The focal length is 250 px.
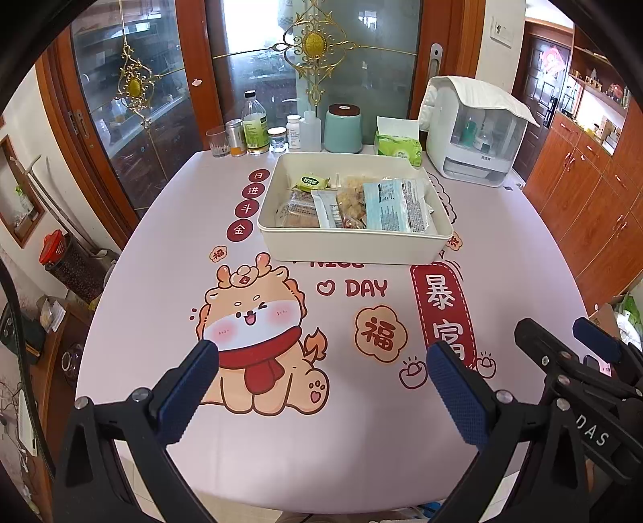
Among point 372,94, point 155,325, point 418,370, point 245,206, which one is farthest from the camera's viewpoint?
point 372,94

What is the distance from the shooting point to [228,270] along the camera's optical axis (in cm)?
42.0

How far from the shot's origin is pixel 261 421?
278 millimetres

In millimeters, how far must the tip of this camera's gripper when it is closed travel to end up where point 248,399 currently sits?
235

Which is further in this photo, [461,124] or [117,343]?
[461,124]

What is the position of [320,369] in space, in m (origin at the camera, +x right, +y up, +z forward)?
(0.001, -0.134, 0.322)

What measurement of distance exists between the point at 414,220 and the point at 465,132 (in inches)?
14.26

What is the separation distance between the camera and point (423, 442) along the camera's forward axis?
25.3 cm

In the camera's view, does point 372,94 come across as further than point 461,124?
Yes

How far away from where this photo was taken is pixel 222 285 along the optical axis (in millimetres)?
403

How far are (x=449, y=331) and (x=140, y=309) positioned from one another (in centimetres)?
54.4

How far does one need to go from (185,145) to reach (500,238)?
41.61 inches

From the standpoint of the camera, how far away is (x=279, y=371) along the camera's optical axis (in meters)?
0.32

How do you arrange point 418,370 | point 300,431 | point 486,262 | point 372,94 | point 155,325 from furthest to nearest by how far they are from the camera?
point 372,94
point 486,262
point 155,325
point 418,370
point 300,431

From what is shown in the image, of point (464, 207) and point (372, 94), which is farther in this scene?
point (372, 94)

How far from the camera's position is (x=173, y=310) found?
1.220ft

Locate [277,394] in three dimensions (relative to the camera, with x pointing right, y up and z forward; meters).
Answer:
(-0.058, -0.164, 0.301)

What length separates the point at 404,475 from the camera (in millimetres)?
228

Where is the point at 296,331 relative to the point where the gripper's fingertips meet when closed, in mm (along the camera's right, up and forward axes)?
(-34, -51, 225)

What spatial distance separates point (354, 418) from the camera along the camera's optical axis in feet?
0.92

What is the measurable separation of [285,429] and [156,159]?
105.5 cm

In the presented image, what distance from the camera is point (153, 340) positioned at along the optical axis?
0.34 metres

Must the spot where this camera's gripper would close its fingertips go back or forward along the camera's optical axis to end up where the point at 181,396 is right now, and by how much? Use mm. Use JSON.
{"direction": "back", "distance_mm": 60}

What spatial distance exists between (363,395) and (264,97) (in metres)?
0.80

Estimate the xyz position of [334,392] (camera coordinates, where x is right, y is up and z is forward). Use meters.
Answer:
(0.020, -0.160, 0.302)

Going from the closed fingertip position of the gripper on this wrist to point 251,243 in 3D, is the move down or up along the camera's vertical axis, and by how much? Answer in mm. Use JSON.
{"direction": "up", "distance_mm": 89}

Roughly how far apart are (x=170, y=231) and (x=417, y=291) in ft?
1.73
